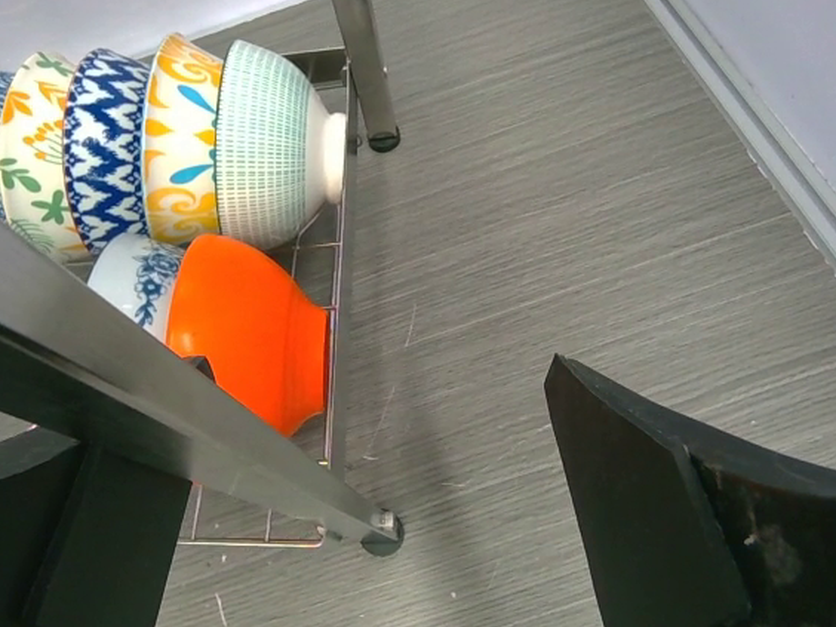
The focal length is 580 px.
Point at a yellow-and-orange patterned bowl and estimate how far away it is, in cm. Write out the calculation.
Position in the image: (184, 73)
Opposite edges: (143, 138), (214, 139)
Apparent span = sqrt((214 - 143)^2 + (139 - 138)^2) = 71 px
Actual span: about 3.1 cm
Depth = focal length * actual span / apparent span = 580 * 3.1 / 71 = 25.3 cm
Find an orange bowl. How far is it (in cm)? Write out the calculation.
Position in the image: (240, 316)
Opposite edges: (180, 272), (327, 385)
Apparent span = sqrt((327 - 180)^2 + (385 - 272)^2) = 185 px
Actual span: about 7.5 cm
Depth = focal length * actual span / apparent span = 580 * 7.5 / 185 = 23.5 cm
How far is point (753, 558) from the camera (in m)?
0.066
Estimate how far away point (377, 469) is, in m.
0.318
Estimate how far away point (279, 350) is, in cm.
23.1
